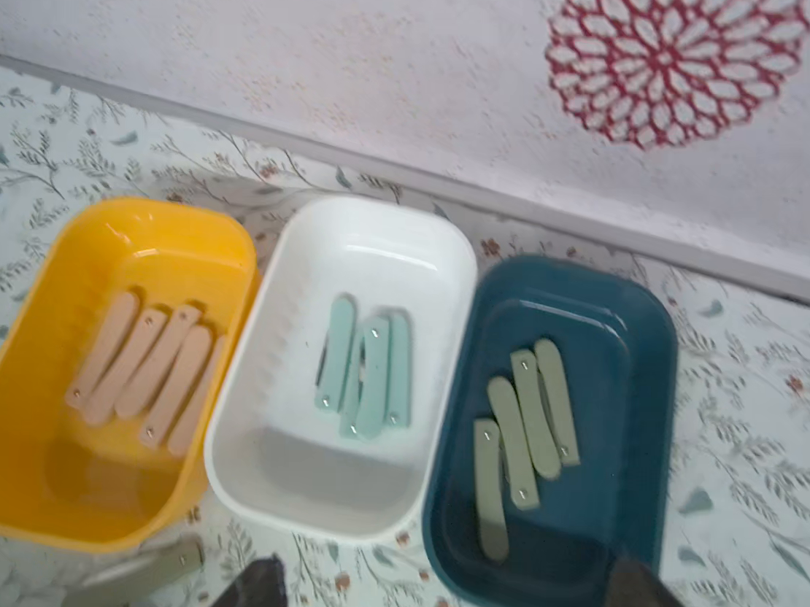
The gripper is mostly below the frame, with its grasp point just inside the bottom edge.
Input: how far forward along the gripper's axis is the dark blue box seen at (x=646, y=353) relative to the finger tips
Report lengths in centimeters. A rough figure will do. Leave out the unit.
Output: 30
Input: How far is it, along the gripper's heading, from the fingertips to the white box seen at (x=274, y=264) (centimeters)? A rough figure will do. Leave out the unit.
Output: 31
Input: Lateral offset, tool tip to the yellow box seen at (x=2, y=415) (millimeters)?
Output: left 339
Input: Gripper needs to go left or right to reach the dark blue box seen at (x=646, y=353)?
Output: right
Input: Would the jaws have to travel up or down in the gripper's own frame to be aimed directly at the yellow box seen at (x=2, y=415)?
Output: down
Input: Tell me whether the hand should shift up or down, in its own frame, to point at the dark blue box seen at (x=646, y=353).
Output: down
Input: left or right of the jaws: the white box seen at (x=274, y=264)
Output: left
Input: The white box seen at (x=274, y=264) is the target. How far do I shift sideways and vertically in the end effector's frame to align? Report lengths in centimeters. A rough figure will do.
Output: left 14, then down 6
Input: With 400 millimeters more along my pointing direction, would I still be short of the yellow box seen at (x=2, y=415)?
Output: No.
